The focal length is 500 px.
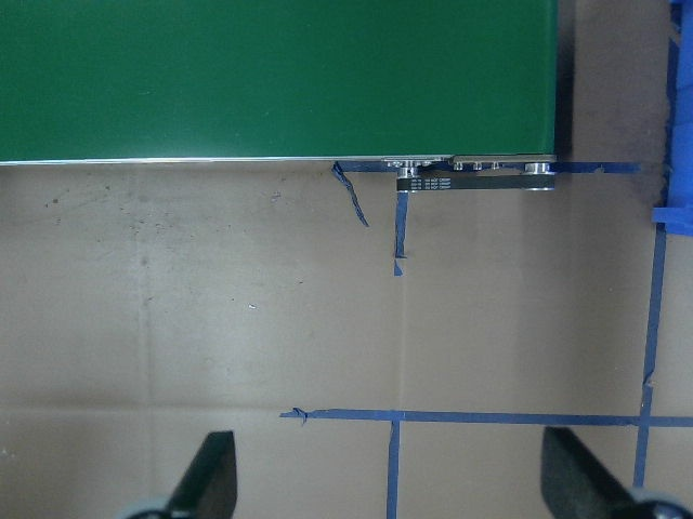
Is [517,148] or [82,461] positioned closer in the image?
[517,148]

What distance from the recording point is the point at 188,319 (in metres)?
0.489

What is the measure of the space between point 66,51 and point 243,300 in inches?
10.02

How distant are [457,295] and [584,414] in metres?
0.170

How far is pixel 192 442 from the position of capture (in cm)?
50.4

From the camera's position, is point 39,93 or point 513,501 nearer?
point 39,93

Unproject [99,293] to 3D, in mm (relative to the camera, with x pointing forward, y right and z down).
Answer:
(490, -243, 33)

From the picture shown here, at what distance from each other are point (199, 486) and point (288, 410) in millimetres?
393

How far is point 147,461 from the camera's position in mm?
508

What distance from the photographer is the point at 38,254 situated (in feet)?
1.601

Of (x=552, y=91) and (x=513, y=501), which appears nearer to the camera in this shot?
(x=552, y=91)

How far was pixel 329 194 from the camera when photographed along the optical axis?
47.1cm

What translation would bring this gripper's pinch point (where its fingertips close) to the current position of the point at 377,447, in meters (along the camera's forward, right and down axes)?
(0.336, 0.016, 0.128)

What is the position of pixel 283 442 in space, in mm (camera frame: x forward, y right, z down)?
(500, -65, 182)

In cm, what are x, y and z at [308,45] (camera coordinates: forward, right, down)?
(39.0, -3.2, -16.6)

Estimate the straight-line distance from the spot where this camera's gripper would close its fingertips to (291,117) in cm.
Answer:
29.6

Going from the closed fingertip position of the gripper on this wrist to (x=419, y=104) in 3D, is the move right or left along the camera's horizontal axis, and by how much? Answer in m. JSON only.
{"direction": "right", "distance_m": 0.043}

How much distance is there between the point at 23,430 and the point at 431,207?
46.7 centimetres

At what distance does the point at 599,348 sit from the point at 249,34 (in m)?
0.417

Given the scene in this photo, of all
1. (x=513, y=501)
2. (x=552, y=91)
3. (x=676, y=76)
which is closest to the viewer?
(x=552, y=91)

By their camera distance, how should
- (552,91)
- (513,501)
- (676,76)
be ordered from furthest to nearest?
(513,501) → (676,76) → (552,91)

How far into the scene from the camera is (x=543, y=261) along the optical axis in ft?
1.541

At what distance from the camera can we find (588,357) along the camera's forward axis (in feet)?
1.569

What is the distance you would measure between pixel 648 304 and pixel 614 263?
5.1cm

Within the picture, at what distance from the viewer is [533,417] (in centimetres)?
48.6

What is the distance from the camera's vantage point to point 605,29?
1.456 ft

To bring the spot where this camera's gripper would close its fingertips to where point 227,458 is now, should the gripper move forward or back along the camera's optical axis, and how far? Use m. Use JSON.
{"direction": "back", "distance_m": 0.022}
